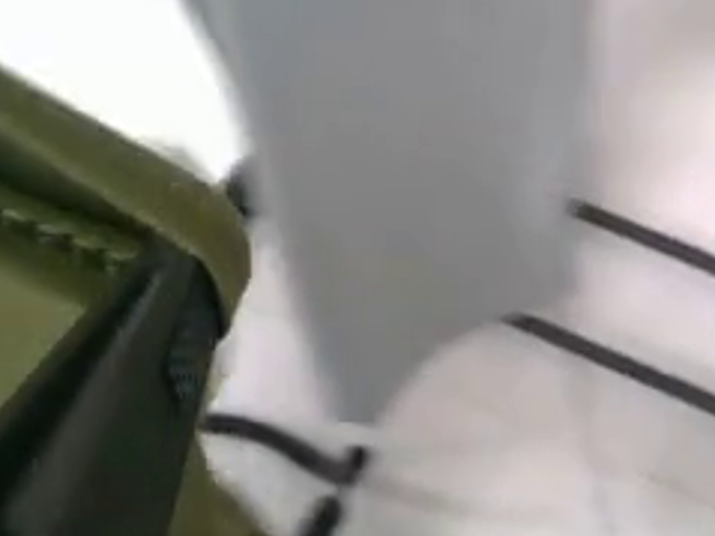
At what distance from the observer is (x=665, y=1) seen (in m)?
1.136

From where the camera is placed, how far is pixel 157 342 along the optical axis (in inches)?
4.61

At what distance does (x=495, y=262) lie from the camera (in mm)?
648

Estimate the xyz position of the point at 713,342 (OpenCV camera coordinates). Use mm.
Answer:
(372, 77, 963)

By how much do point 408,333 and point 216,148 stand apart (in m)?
0.623

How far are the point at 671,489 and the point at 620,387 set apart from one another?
4.53 inches

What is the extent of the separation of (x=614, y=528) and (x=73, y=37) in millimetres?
887

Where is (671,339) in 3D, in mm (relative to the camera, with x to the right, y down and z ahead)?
(330, 74, 974)

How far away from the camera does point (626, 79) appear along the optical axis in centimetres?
110.8

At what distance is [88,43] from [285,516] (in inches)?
25.95

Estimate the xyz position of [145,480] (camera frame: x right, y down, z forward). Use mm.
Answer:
(-22, 23, 110)

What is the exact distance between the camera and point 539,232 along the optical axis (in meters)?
0.659

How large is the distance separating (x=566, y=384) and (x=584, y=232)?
0.175 m

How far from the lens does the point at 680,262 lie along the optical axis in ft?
3.293

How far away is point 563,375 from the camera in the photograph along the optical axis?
0.982 metres

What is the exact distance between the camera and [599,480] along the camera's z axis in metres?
0.932

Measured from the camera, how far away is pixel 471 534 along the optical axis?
93.6 centimetres

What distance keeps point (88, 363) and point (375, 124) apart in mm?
380
